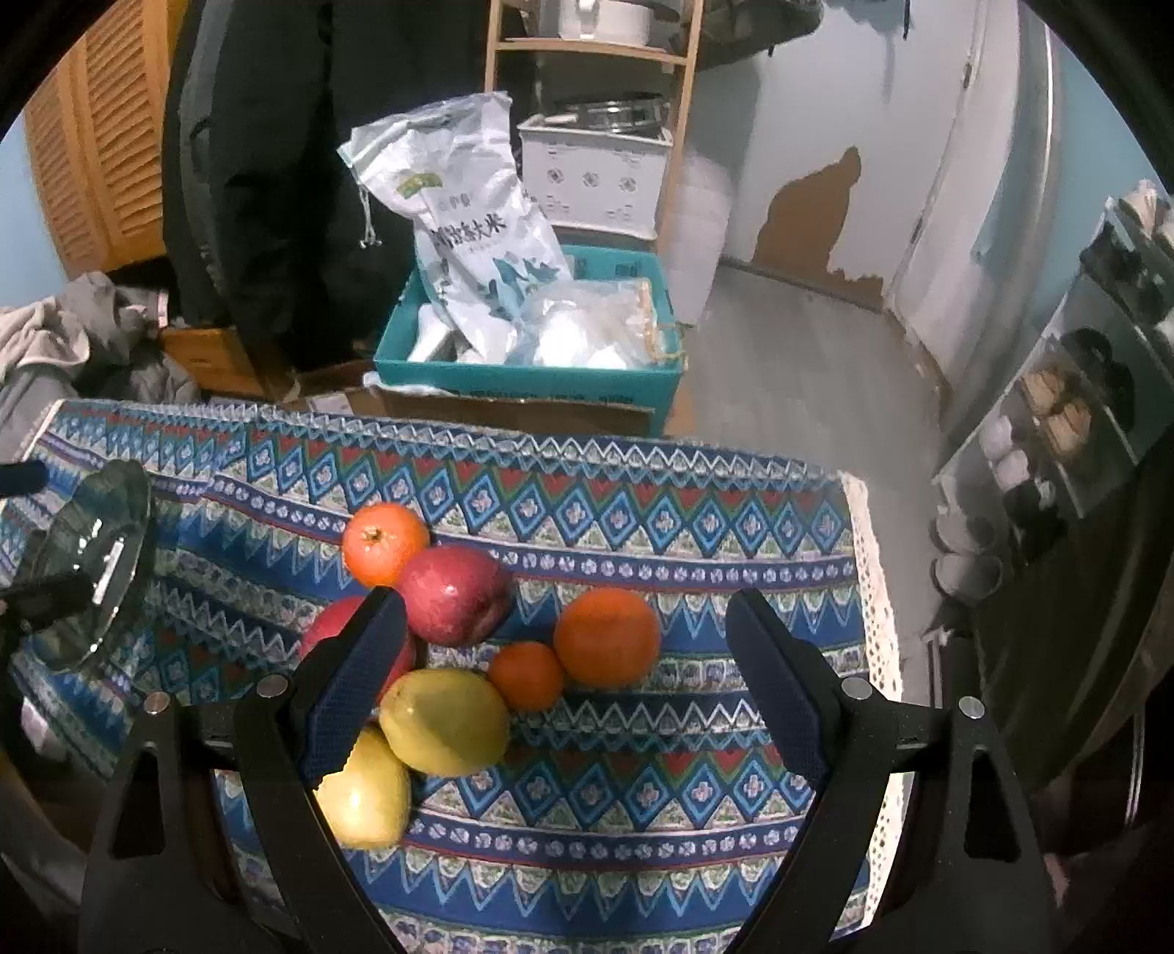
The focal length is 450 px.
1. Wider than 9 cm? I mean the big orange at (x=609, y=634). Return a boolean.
false
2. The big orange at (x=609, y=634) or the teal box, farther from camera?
the teal box
